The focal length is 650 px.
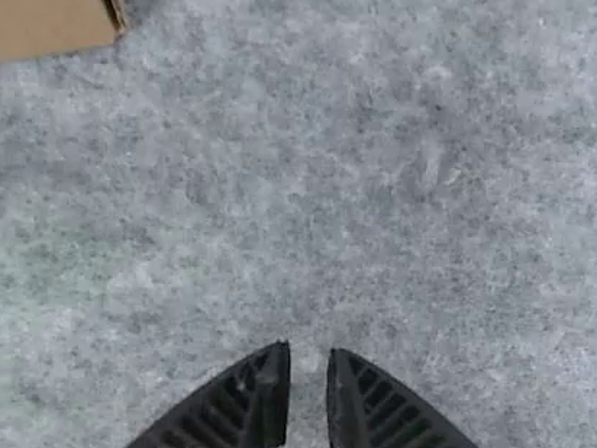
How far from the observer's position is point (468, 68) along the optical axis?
0.18 meters

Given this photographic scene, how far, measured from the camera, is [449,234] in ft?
0.58

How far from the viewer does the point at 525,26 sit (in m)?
0.18

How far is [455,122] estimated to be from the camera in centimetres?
17.9

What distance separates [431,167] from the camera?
17.8 centimetres

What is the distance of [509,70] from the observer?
0.591 ft

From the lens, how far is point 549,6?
182mm

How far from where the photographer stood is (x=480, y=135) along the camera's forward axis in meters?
0.18

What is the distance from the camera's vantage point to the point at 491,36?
18.2 cm
